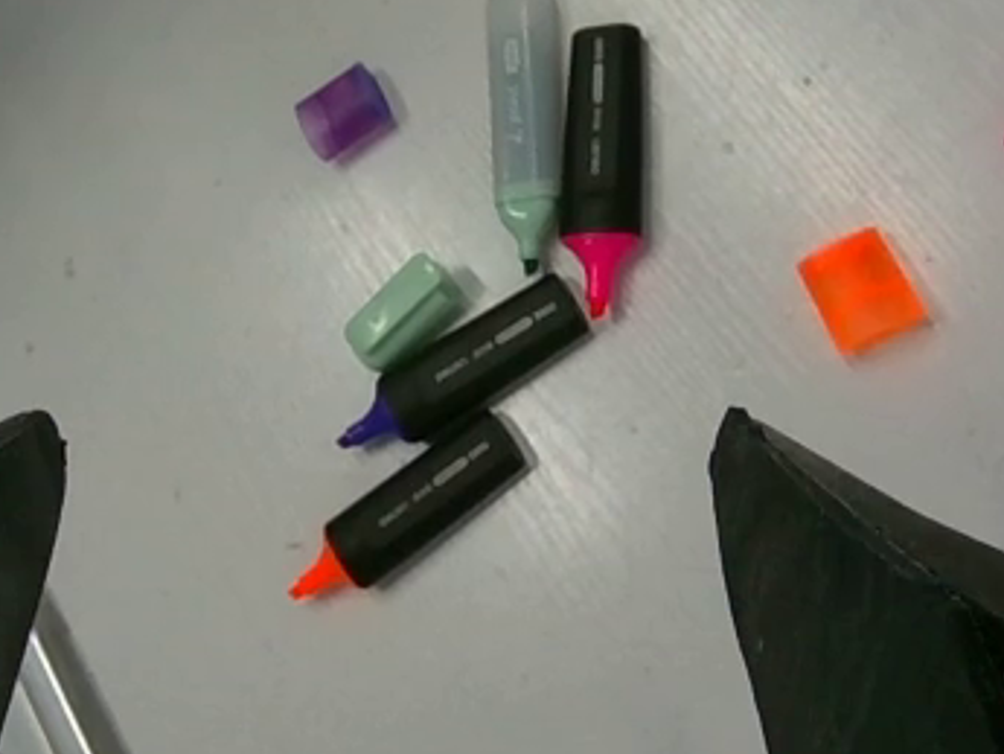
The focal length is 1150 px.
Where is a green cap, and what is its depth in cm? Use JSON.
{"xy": [414, 307], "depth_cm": 39.9}
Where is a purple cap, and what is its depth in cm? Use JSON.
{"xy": [344, 117], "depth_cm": 42.6}
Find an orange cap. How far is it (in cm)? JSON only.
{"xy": [868, 301], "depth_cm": 33.4}
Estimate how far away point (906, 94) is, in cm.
34.8
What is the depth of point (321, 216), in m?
0.440
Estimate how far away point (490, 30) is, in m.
0.403
